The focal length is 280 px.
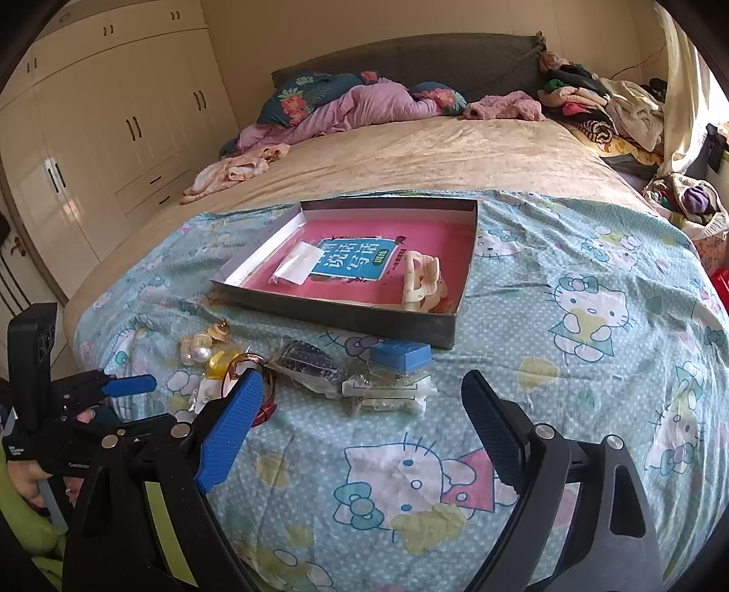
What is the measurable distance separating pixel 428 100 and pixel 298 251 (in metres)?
1.38

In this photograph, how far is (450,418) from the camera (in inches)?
7.34

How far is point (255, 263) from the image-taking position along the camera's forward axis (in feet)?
1.30

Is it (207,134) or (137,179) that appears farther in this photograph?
(207,134)

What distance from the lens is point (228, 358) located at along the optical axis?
0.878ft

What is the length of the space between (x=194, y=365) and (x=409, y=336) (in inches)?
9.65

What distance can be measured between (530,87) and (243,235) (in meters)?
1.99

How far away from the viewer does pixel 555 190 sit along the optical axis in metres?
0.42

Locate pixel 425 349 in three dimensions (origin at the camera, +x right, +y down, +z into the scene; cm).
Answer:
(4.7, 3.7, 20.1)

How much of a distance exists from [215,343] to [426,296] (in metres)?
0.24

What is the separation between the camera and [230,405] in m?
0.09

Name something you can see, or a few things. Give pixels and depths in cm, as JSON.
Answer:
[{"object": "bed", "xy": [410, 150], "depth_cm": 73.1}]

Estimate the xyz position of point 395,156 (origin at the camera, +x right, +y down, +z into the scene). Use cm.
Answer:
(9.3, -39.4, 70.2)

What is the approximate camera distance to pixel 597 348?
17.8cm

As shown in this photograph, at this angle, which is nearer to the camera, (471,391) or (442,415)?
(471,391)

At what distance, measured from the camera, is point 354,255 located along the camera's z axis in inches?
13.94

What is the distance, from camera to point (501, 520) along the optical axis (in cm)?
11.9
